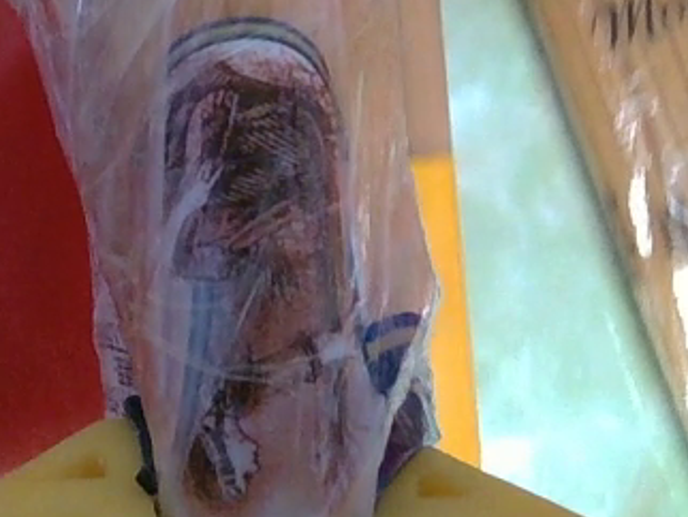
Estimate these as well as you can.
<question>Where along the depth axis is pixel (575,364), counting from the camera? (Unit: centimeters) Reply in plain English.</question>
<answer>About 25.0 cm from the camera.</answer>
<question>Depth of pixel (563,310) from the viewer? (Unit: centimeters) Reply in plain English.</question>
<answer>Close to 24.7 cm.</answer>
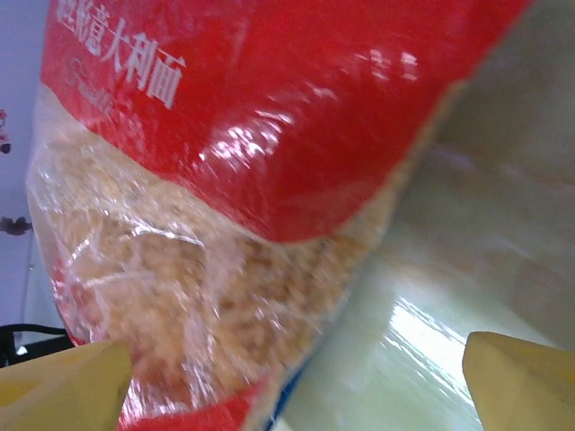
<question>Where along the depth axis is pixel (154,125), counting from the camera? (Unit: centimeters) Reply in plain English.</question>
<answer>About 9.7 cm from the camera.</answer>
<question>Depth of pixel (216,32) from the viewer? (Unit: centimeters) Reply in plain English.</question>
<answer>Close to 8.1 cm.</answer>
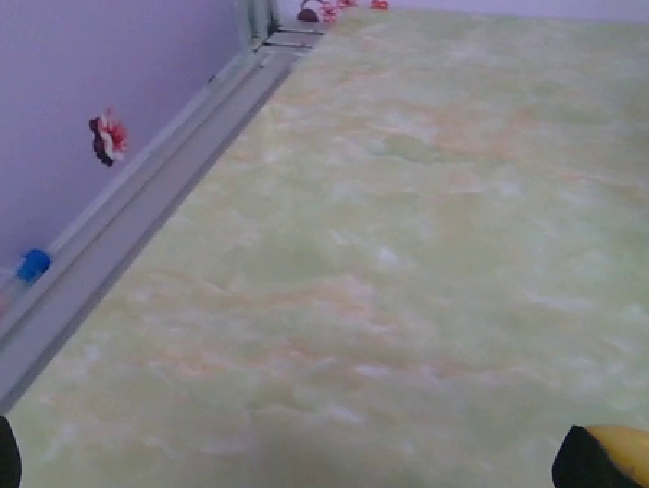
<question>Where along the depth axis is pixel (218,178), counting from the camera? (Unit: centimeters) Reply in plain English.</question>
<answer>About 35.9 cm from the camera.</answer>
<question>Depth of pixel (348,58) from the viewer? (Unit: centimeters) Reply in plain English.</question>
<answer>Close to 46.3 cm.</answer>
